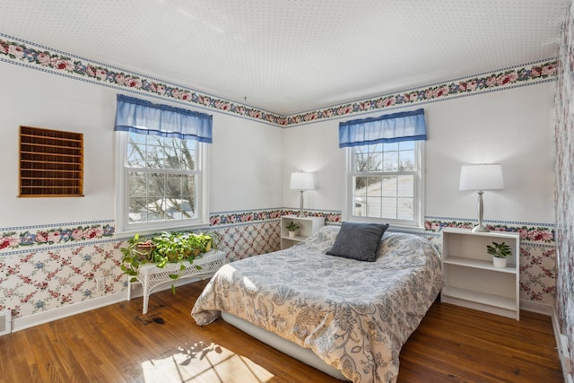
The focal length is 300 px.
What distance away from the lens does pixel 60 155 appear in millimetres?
2695

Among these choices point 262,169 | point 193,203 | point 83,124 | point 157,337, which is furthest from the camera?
point 262,169

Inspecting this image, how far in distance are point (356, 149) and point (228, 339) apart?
9.71ft

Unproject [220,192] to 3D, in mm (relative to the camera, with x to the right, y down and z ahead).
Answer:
(-932, 13, 4125)

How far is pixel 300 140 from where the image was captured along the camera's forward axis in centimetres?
484

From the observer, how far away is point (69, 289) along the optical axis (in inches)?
112

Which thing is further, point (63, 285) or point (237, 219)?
point (237, 219)

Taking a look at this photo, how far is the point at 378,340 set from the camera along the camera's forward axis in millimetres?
1834

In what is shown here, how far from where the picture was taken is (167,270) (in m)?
2.99

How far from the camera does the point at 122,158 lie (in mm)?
3182

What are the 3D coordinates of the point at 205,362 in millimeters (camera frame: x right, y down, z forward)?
(-585, 1235, 2133)

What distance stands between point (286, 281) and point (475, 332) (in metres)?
1.71

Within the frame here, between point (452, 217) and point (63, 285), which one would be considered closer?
point (63, 285)

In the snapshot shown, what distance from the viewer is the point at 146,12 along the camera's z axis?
84.8 inches

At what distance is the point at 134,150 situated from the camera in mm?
3344

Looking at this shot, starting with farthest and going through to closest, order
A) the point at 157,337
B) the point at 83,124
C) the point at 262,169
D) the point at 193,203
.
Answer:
the point at 262,169, the point at 193,203, the point at 83,124, the point at 157,337

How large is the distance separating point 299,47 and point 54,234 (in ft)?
9.34

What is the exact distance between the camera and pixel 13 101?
2.54m

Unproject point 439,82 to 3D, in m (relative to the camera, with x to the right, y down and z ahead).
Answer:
(1.79, -1.28, 3.48)

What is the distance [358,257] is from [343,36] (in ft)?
6.99

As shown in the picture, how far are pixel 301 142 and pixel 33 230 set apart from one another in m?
3.51

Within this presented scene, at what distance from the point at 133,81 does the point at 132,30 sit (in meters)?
0.99
